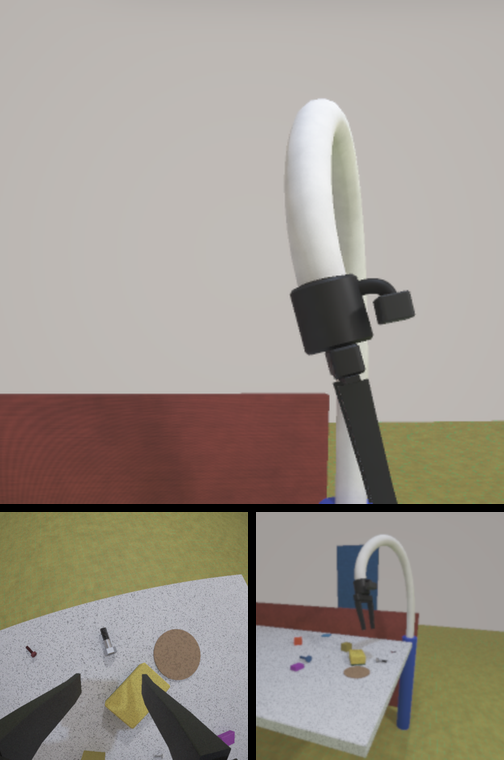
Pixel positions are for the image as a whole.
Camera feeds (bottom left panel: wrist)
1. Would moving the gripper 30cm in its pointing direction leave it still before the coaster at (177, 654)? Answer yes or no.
no
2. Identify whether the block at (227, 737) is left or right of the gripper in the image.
right
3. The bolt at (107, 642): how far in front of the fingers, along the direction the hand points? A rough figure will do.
13cm
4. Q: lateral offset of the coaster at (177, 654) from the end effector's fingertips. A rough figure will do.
right 11cm
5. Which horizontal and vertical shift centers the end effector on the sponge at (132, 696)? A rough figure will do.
right 2cm; down 5cm
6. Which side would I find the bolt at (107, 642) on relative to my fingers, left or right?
left
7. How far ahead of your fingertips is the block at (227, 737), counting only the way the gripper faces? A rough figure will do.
9cm
